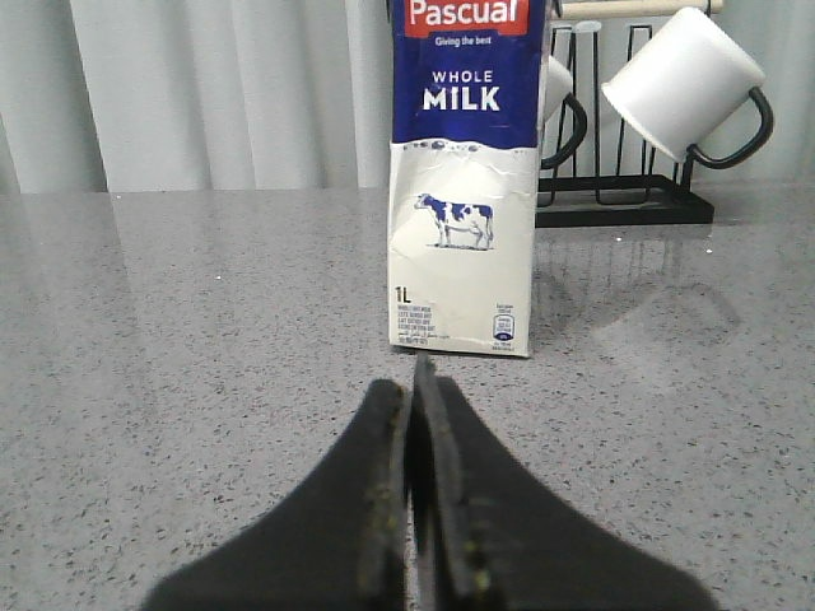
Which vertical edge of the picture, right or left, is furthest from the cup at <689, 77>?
Left.
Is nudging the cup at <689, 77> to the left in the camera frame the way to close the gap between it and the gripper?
Yes.
